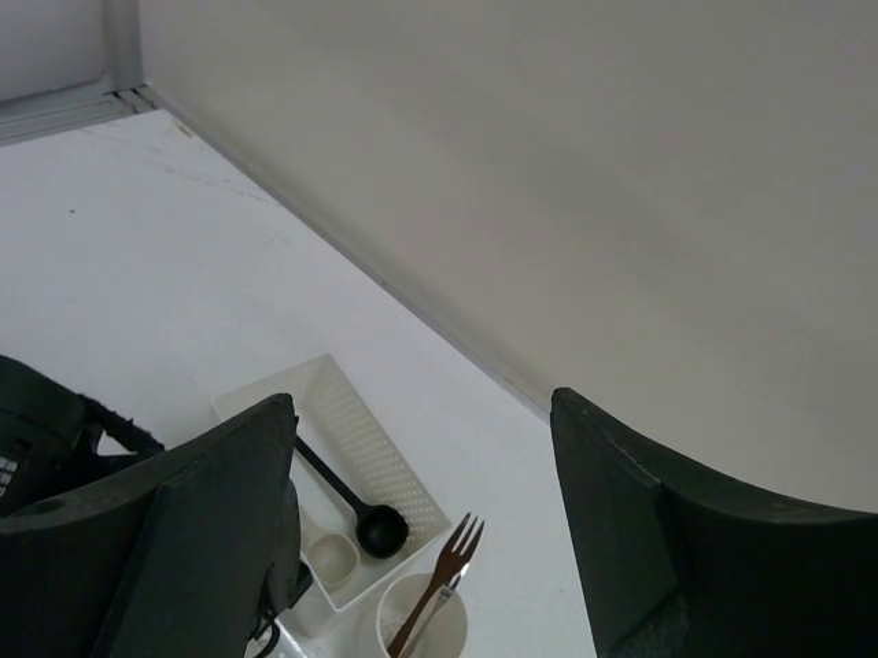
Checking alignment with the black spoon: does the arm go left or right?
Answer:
left
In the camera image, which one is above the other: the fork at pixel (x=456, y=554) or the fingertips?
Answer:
the fingertips
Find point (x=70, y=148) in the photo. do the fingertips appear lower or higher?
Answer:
lower
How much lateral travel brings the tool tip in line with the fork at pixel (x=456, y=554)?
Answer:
17 mm right
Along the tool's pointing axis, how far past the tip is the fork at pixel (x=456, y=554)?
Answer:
60 mm
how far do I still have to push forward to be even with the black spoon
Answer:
102 mm
